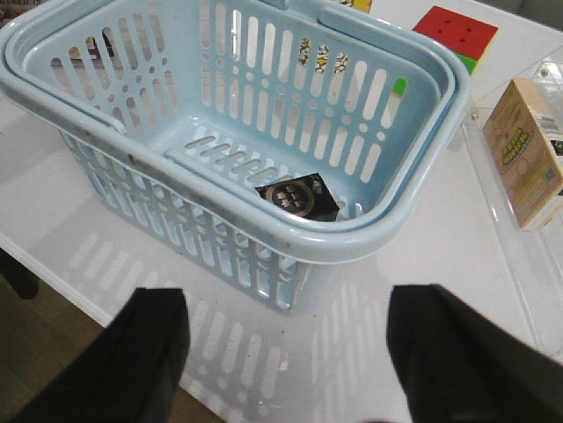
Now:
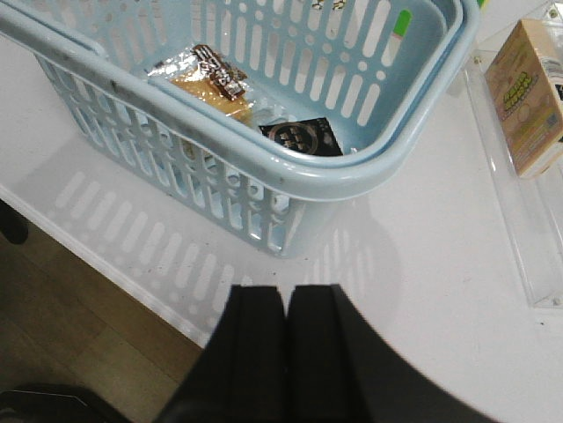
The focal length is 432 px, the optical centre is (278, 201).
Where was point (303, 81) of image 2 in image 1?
[307, 141]
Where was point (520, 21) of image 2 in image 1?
[512, 81]
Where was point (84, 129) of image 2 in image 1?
[99, 191]
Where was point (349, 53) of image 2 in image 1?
[350, 116]
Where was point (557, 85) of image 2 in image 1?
[552, 141]
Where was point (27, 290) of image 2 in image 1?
[35, 346]
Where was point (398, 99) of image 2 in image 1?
[399, 158]
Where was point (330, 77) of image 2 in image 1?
[333, 138]
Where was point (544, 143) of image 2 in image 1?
[544, 196]
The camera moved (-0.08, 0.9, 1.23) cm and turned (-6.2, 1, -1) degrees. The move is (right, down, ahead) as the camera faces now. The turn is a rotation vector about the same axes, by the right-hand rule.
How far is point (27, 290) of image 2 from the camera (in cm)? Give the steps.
In image 1: (35, 346)
Lens distortion: small
With the camera's turn undone = (35, 346) rotated by (6.2, -1, 1) degrees = (30, 293)
Shift in x = 30 - 27 = 3 px, too small to triangulate
Depth ≈ 114.9 cm
